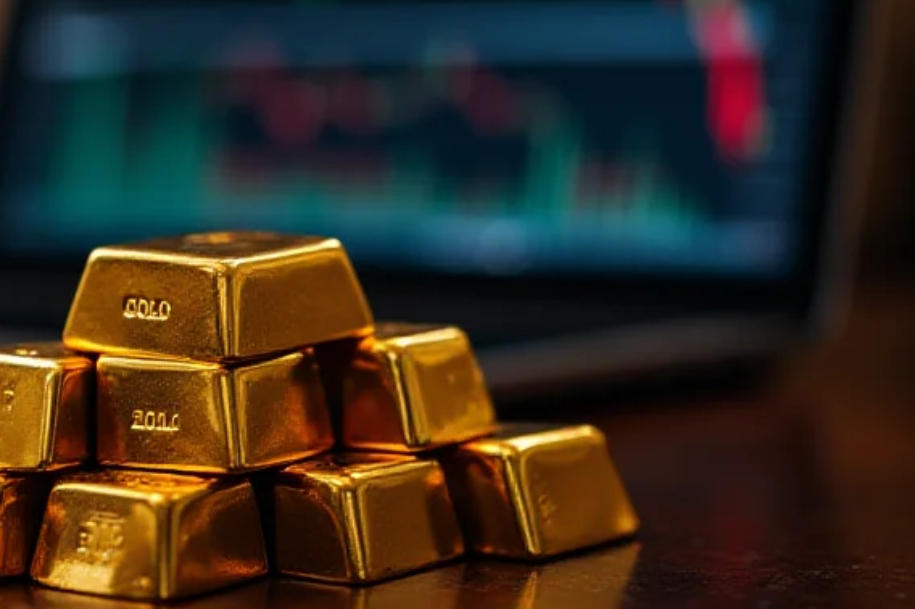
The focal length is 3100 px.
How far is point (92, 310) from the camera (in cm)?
59.1
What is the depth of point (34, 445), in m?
0.577
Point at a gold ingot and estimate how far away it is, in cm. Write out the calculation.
Location: (216, 297)
Endpoints: (71, 306), (361, 290)
Span in pixels = √((361 - 71)² + (306 - 290)²) = 290 px
Physical span ≈ 5.5 cm
Distance = focal length · physical span / span in pixels = 3100 · 5.5 / 290 = 58.8 cm
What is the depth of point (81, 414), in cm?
58.6
